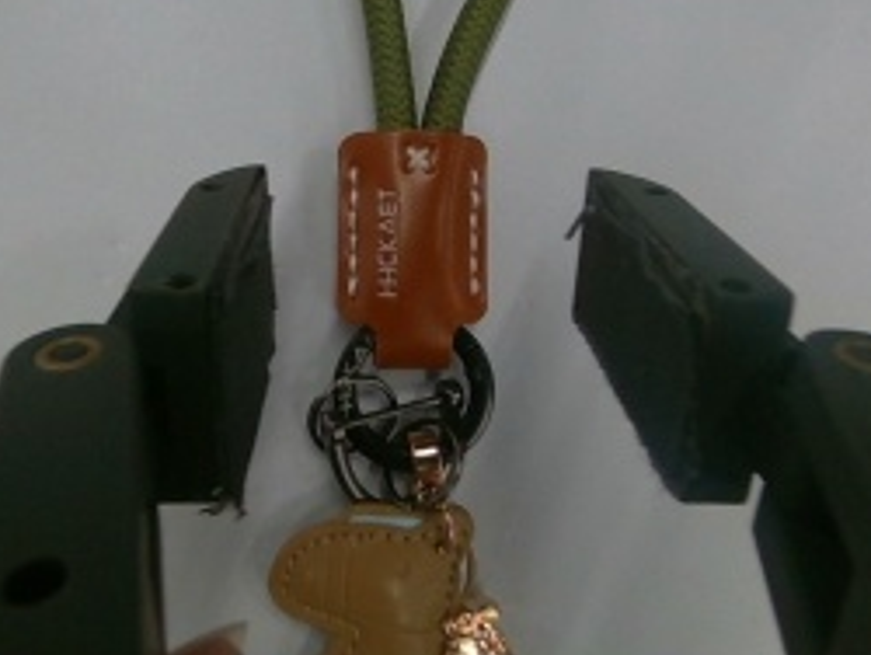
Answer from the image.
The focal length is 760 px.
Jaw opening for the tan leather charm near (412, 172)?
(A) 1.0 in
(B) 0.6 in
(A) 1.0 in
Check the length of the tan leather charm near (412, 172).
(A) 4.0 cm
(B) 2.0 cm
(A) 4.0 cm
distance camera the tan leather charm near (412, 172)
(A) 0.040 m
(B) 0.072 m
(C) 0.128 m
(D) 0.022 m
(C) 0.128 m
